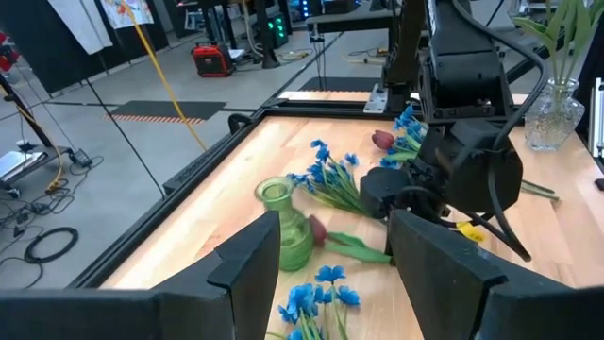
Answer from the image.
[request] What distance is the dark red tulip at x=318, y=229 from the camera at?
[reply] around 0.46 m
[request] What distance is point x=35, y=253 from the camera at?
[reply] around 1.86 m
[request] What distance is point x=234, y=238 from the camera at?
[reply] around 0.08 m
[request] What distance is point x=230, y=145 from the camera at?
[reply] around 0.76 m
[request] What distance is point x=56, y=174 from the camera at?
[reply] around 2.67 m
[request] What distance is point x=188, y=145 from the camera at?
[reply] around 2.77 m
